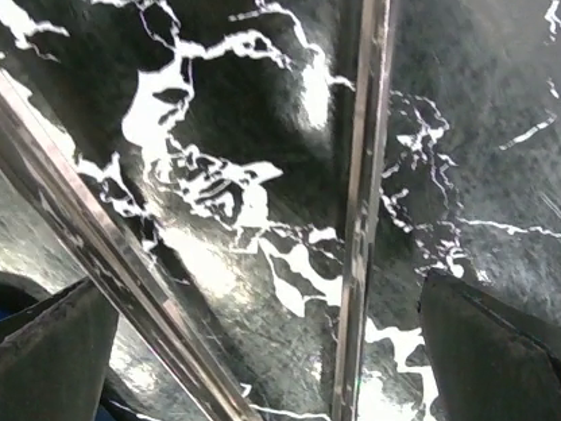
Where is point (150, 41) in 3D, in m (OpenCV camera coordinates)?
(-0.031, -0.040, 0.123)

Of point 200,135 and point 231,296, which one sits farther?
point 231,296

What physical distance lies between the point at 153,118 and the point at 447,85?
75 mm

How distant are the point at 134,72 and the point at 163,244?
0.048 meters

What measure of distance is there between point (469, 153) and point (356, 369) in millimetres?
80

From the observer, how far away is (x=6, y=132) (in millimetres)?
130

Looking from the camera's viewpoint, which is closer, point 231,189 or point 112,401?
point 231,189

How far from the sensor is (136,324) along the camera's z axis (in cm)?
16.0

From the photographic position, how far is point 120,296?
155 mm

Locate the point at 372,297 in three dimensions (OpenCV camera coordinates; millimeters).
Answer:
(28, 27, 164)

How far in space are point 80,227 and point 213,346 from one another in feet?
0.184

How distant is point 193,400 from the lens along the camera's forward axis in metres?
0.177

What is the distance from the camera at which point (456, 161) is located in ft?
0.476

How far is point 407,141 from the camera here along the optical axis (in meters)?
0.141

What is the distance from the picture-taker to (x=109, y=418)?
0.569 ft

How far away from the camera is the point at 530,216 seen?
0.156m

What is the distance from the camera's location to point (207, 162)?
0.454 ft

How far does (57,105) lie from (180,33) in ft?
0.116

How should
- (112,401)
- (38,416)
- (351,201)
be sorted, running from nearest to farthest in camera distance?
(38,416) → (351,201) → (112,401)

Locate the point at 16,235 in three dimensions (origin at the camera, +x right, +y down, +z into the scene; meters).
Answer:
(-0.072, 0.007, 0.142)

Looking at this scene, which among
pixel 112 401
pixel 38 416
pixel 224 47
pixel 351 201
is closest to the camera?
pixel 38 416

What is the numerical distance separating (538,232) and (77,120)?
0.440ft

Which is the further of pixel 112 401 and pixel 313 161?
pixel 112 401
